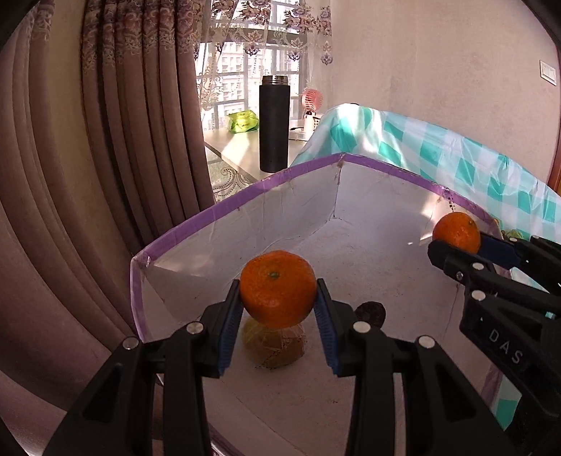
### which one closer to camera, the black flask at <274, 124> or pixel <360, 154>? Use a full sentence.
Between the black flask at <274, 124> and pixel <360, 154>, the one closer to the camera is pixel <360, 154>.

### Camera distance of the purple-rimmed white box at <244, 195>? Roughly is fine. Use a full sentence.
Seen from the camera, the purple-rimmed white box at <244, 195> lies at a depth of 0.22 meters.

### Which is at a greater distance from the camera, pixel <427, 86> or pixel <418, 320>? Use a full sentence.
Comparing pixel <427, 86> with pixel <418, 320>, the object at greater depth is pixel <427, 86>.

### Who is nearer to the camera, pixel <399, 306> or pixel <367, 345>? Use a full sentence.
In the depth comparison of pixel <399, 306> and pixel <367, 345>, the closer one is pixel <367, 345>.

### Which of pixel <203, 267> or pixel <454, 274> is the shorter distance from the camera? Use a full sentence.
From the camera's viewpoint, the closer of pixel <203, 267> and pixel <454, 274> is pixel <454, 274>.

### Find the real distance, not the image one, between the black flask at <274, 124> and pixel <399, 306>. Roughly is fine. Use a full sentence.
distance from the black flask at <274, 124> to pixel <399, 306> is roughly 0.40 meters

